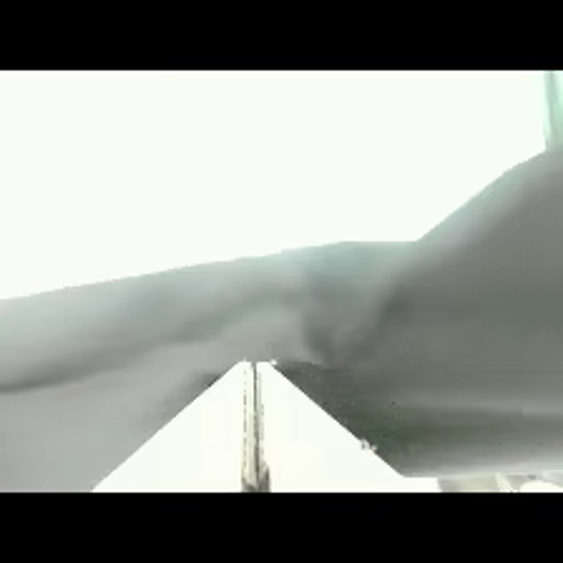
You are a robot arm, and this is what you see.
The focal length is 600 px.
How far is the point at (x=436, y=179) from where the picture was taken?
About 523 mm
